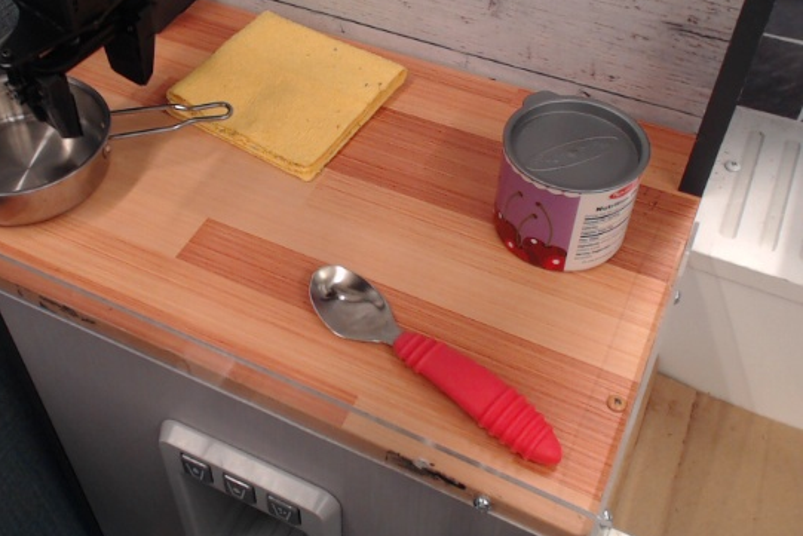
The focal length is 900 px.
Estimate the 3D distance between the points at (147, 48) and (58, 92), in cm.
6.6
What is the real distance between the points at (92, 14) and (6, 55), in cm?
4.8
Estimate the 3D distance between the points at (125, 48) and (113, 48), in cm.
1.2
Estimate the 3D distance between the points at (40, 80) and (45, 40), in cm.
2.0
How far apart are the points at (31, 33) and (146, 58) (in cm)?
7.6
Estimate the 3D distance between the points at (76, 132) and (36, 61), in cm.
5.3
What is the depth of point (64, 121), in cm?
47.7
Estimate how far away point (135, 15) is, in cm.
48.8
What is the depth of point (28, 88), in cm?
45.5
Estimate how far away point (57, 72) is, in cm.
45.4
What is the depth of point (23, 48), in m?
0.442
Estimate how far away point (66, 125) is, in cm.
48.0
